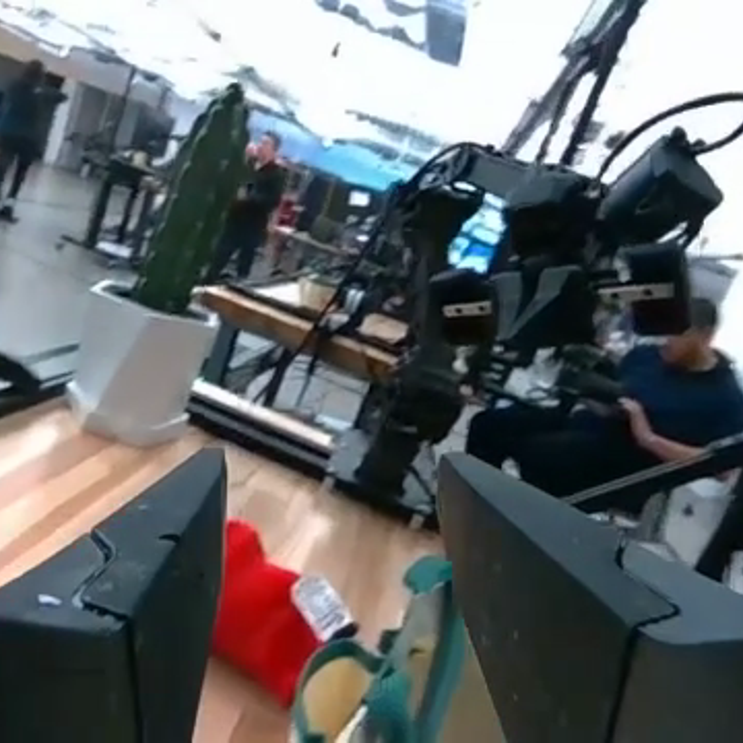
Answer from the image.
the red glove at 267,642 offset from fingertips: left 0.6 inches, down 9.1 inches and forward 8.9 inches
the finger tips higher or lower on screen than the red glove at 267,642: higher
